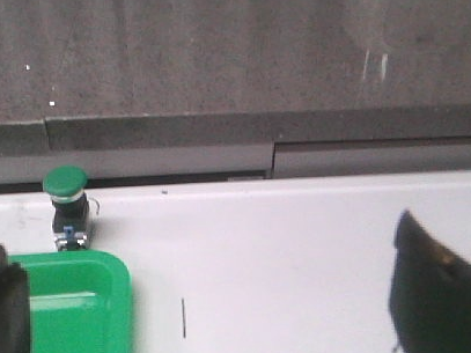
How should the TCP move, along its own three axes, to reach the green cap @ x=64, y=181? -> 12.0 cm to the left, 15.2 cm down, 35.4 cm forward
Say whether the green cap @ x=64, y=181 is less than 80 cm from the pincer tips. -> Yep
